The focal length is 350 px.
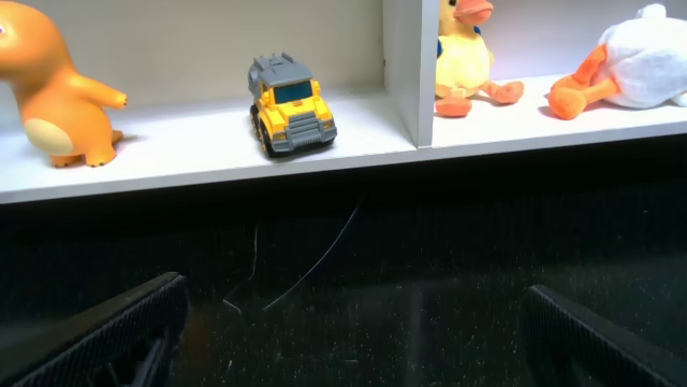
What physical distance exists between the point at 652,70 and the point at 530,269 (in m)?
0.197

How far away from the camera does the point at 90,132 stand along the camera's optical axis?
1.006 feet

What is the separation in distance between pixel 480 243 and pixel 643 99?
19.2 cm

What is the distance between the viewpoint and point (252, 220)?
15.26 inches

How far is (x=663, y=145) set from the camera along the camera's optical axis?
42.8 cm

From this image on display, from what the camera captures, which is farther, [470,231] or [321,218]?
[321,218]

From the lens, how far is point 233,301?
11.56 inches

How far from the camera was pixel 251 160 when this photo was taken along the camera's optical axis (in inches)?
11.92

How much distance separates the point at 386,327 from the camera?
0.259 meters

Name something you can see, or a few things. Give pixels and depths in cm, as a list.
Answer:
- orange dinosaur [54,90]: 28.5 cm
- yellow truck [288,106]: 28.2 cm
- yellow duck plush [467,58]: 34.1 cm
- white duck plush [633,65]: 29.5 cm

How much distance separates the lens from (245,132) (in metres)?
0.354

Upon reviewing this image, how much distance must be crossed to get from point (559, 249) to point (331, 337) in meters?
0.216

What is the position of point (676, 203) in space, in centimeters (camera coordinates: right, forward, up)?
(33.8, 34.2, -0.9)

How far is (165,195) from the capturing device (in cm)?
45.0

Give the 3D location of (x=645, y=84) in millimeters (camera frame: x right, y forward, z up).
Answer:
(269, 299, 95)

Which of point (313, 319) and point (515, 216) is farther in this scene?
point (515, 216)

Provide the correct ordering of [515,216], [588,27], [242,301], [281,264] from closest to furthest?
[242,301]
[281,264]
[515,216]
[588,27]

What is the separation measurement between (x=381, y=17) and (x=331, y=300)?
325 mm
